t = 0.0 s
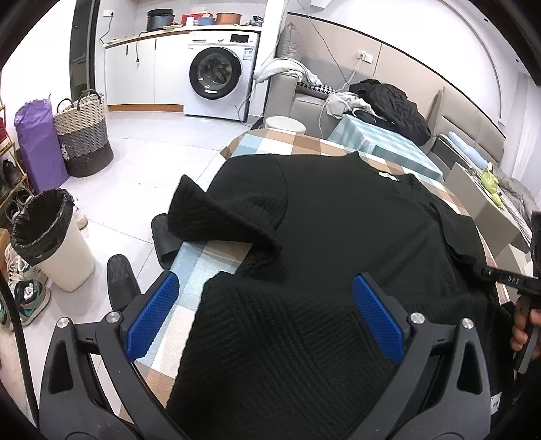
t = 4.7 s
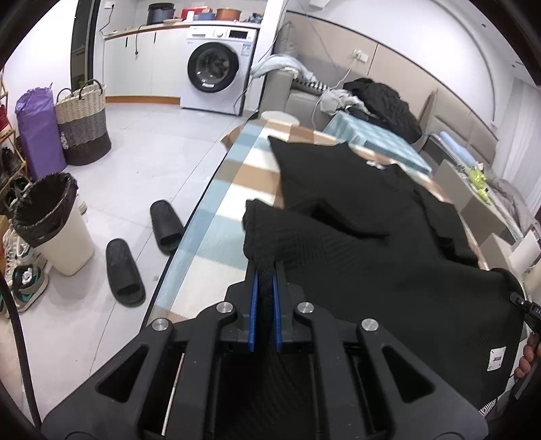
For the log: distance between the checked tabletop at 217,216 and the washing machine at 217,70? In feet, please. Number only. 7.2
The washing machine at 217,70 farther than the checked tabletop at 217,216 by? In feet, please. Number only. 5.0
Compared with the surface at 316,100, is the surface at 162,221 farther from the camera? no
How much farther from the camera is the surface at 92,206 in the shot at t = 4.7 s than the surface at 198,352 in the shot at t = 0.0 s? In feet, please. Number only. 2.4
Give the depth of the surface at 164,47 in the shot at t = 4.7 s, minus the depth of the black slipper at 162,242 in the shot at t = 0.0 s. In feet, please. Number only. 2.5
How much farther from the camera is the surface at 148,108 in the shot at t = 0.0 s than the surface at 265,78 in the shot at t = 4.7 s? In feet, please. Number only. 1.8
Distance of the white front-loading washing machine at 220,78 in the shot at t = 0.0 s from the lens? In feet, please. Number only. 5.9
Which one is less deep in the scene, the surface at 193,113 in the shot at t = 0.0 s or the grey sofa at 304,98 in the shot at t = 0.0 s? grey sofa at 304,98 in the shot at t = 0.0 s
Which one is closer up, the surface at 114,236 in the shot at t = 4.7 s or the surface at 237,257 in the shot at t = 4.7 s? surface at 237,257 in the shot at t = 4.7 s
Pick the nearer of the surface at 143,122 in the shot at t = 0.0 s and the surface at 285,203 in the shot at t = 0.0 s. surface at 285,203 in the shot at t = 0.0 s
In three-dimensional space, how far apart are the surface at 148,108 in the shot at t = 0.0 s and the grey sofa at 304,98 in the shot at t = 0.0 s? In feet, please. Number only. 6.4
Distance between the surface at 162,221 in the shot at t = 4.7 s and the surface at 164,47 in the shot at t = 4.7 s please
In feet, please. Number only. 7.1
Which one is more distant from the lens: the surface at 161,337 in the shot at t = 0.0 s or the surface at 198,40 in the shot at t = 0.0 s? surface at 198,40 in the shot at t = 0.0 s
